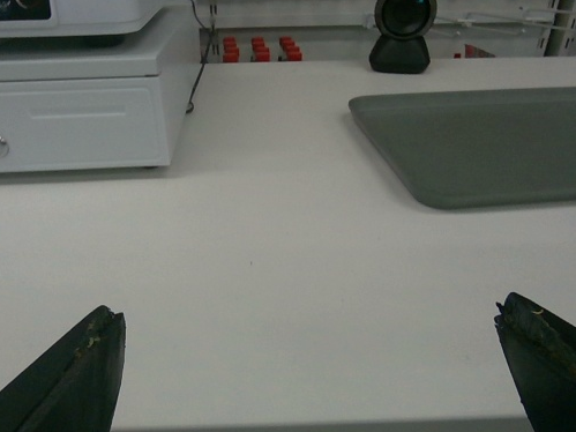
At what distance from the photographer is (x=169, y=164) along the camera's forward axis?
42.2 cm

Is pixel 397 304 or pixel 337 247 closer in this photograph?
pixel 397 304

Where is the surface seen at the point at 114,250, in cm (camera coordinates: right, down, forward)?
(-12.7, 2.5, 33.4)

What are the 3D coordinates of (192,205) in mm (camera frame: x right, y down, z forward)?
(-82, -10, 390)

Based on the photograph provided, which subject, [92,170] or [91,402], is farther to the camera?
[92,170]

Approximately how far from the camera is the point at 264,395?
0.231 m

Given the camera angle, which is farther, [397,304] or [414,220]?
[414,220]

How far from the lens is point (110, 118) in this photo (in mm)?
394

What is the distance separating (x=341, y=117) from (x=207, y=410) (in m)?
0.434

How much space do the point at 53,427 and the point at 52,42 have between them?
433mm

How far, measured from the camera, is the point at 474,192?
0.408 meters

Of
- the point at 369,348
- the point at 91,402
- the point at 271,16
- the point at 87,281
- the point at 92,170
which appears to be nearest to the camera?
the point at 91,402

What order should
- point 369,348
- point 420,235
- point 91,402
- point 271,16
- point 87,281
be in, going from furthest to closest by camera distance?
1. point 271,16
2. point 420,235
3. point 87,281
4. point 369,348
5. point 91,402

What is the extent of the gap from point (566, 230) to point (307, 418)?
0.262 meters

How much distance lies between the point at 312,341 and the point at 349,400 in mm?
41

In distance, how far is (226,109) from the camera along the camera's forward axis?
60.9cm

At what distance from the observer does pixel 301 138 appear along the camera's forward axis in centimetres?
52.2

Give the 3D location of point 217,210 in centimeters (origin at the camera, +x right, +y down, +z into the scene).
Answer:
(-5.9, -0.5, 38.3)

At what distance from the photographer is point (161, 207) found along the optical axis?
0.385 meters

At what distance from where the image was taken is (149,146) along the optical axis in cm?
41.1

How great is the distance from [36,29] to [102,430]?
1.199 feet

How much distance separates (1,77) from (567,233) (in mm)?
462

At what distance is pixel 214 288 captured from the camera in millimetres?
299
